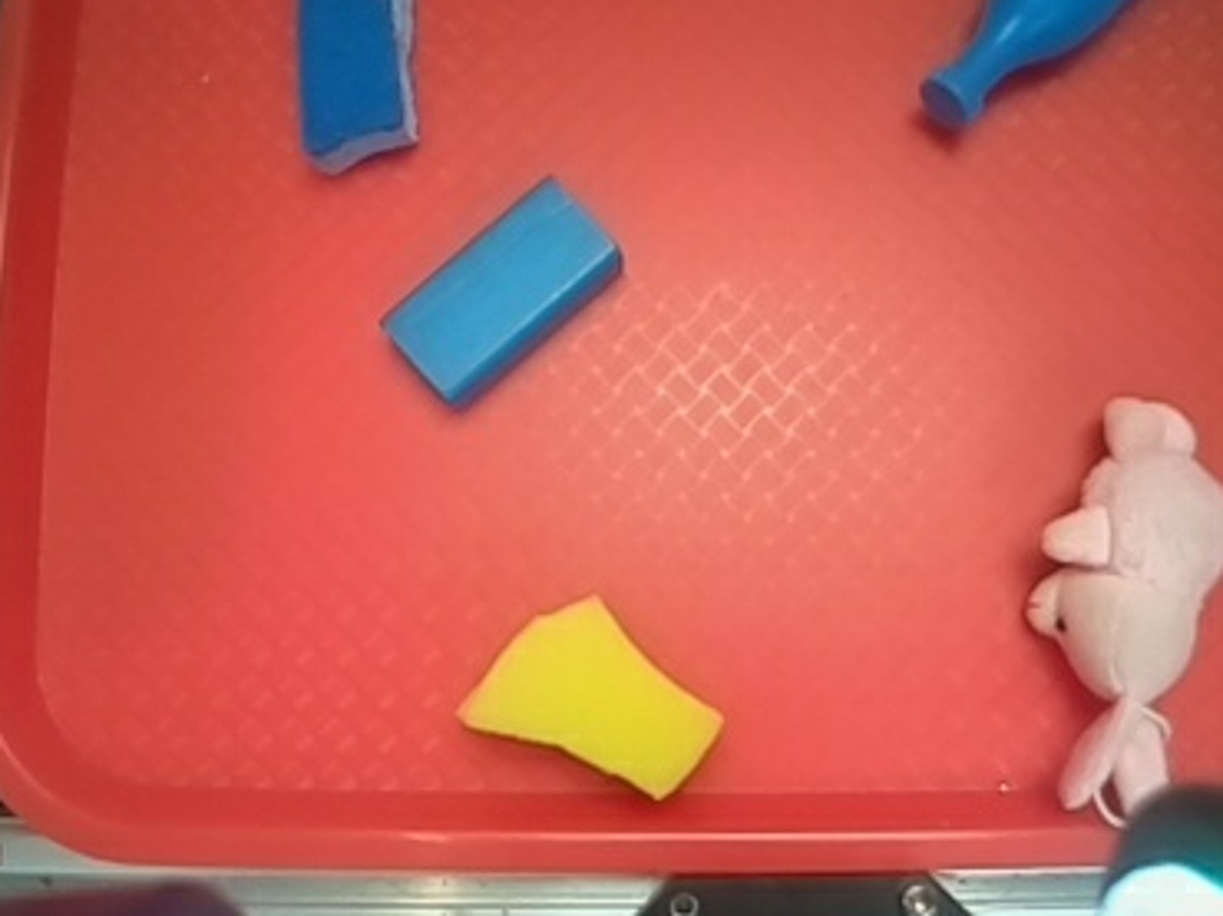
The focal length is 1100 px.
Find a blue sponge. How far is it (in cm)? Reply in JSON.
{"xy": [352, 41], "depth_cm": 29.0}
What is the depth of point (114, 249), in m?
0.30
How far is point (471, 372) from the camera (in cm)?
28.5
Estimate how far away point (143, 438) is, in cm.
29.2
